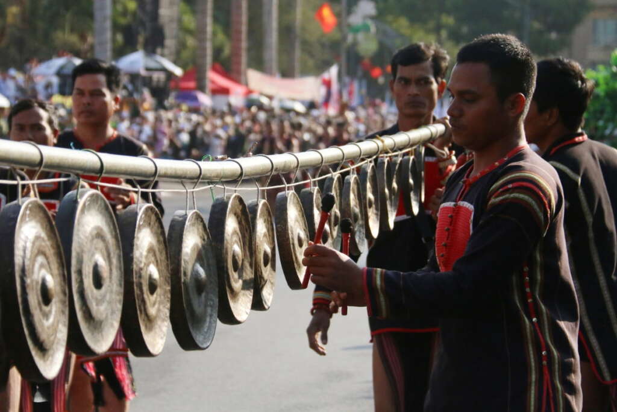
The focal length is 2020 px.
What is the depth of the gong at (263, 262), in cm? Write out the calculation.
Edges: (261, 198), (265, 310)
True size ≈ 36.2 cm
Size in the image = √((265 - 261)² + (310 - 198)²) = 112 px
Distance from the camera = focal length · true size / size in the image = 2020 · 36.2 / 112 = 652.9 cm
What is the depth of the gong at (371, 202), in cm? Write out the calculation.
Edges: (366, 163), (375, 239)
True size ≈ 33.0 cm
Size in the image = √((375 - 366)² + (239 - 163)²) = 77 px
Distance from the camera = focal length · true size / size in the image = 2020 · 33.0 / 77 = 865.7 cm
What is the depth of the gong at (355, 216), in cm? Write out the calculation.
Edges: (347, 175), (357, 260)
True size ≈ 35.1 cm
Size in the image = √((357 - 347)² + (260 - 175)²) = 86 px
Distance from the camera = focal length · true size / size in the image = 2020 · 35.1 / 86 = 824.4 cm
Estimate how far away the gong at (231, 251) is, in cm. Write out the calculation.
Edges: (226, 195), (240, 324)
True size ≈ 38.8 cm
Size in the image = √((240 - 226)² + (324 - 195)²) = 130 px
Distance from the camera = focal length · true size / size in the image = 2020 · 38.8 / 130 = 602.9 cm
